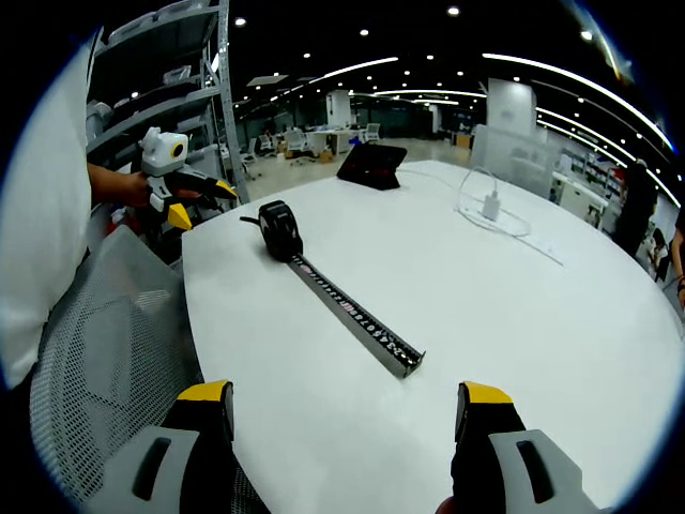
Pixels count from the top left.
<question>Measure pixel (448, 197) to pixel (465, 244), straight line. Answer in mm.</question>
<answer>227</answer>
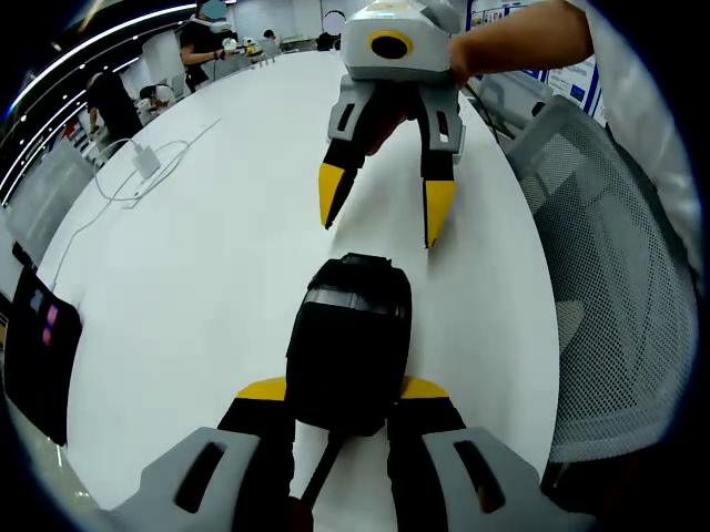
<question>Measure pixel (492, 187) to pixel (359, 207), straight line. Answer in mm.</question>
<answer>179</answer>
